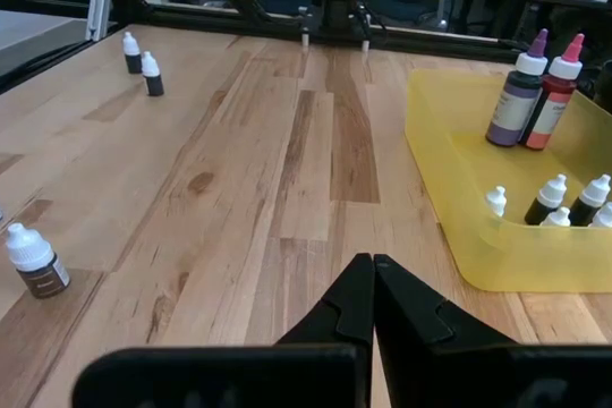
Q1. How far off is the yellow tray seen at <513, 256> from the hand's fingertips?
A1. Around 15.7 cm to the yellow tray seen at <513, 256>.

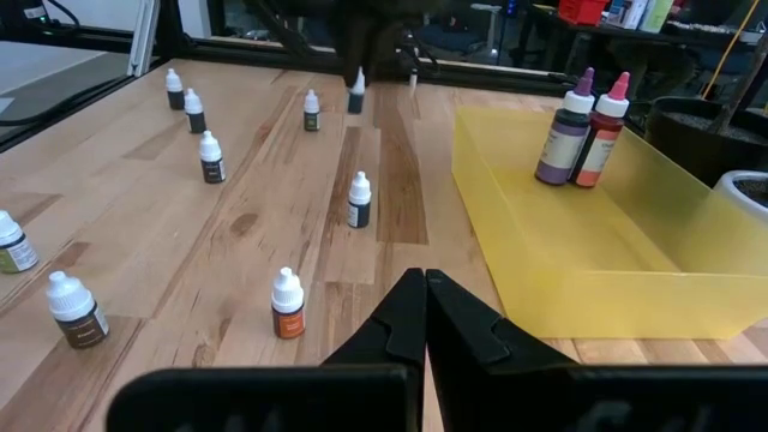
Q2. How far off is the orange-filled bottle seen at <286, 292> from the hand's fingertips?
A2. Around 13.5 cm to the orange-filled bottle seen at <286, 292>.

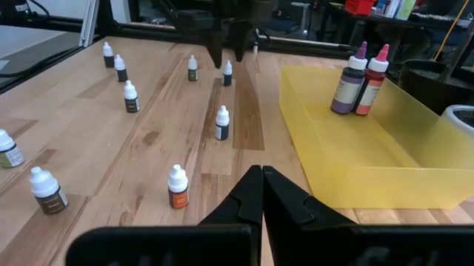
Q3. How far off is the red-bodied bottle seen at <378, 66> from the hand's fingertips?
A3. Around 37.8 cm to the red-bodied bottle seen at <378, 66>.

